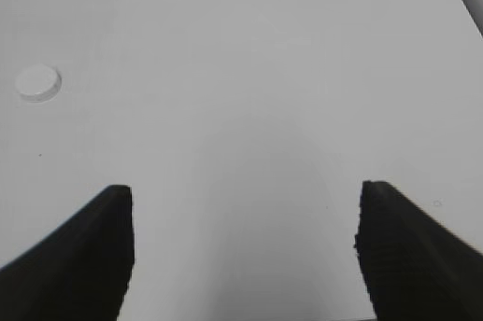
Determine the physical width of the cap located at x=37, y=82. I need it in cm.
about 4.3 cm
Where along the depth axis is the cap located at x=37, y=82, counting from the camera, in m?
about 0.449 m
